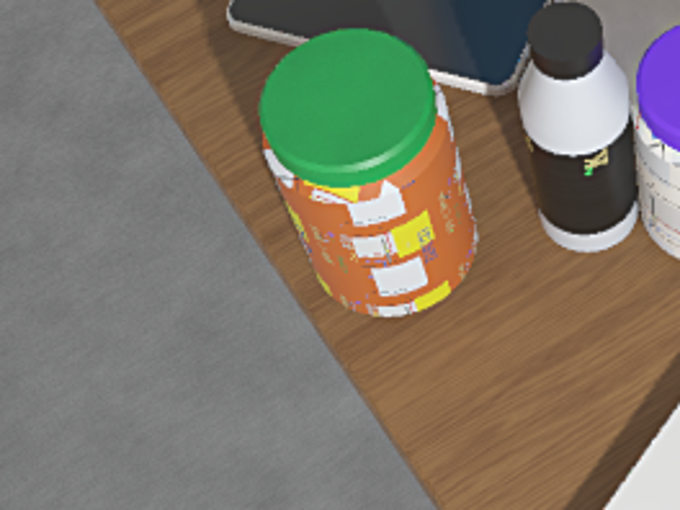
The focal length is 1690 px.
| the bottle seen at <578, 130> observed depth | 68 cm. |
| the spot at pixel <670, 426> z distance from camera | 69 cm. |
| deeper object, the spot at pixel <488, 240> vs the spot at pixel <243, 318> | The spot at pixel <243, 318>. |
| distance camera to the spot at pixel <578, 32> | 66 cm. |
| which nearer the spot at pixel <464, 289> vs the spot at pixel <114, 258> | The spot at pixel <464, 289>. |
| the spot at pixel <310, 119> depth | 68 cm. |
